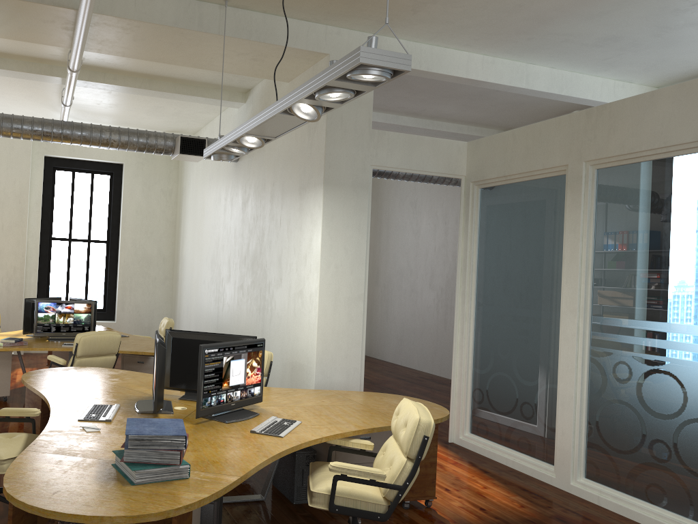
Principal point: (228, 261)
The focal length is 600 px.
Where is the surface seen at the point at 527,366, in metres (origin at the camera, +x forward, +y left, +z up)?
(5.98, -2.96, -1.03)

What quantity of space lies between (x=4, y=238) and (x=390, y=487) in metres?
9.79

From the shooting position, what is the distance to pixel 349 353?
6419 millimetres

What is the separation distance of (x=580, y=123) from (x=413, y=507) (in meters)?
3.67

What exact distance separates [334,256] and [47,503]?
169 inches

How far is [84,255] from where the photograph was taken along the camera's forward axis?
20.1 m

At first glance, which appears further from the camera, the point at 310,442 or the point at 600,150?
the point at 600,150

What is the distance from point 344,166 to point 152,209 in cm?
696

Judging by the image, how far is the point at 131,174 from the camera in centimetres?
1262

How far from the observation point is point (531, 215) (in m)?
6.03

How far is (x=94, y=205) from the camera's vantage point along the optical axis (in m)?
20.2

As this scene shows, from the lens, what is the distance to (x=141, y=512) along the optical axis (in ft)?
8.64

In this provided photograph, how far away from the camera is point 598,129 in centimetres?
527

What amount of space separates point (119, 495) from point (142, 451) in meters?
0.28

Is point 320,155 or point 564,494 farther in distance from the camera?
point 320,155

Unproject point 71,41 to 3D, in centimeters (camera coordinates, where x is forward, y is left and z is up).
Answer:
(634, 164, 231)

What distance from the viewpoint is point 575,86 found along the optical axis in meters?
7.37

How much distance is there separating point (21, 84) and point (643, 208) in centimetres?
796

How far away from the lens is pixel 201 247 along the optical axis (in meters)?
10.8

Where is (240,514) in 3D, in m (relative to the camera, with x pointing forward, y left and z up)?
(4.51, -0.09, -1.89)

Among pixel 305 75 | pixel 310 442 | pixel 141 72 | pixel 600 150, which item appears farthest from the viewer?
pixel 141 72

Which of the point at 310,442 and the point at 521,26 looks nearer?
the point at 310,442

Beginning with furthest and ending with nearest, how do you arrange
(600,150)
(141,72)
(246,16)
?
(141,72) → (246,16) → (600,150)
